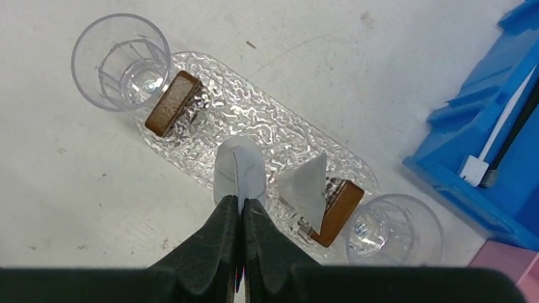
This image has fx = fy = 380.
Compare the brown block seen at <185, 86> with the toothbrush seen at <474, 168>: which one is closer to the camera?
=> brown block
